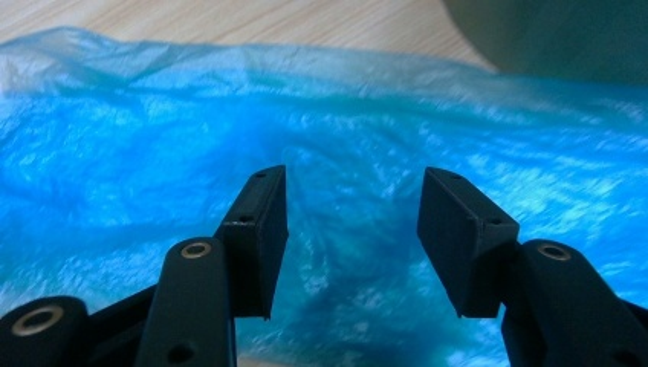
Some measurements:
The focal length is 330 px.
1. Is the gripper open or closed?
Open
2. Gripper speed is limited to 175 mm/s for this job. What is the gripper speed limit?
175 mm/s
3. Say which is nearer to the lens: the blue plastic bag @ (321, 153) or the spot at pixel (97, 89).
The blue plastic bag @ (321, 153)
4. Camera-to-spot at pixel (288, 302) range, in centimetres?
Approx. 10.8cm
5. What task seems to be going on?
Picking up a blue plastic bag
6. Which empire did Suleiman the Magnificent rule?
The Ottoman Empire
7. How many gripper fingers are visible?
Two
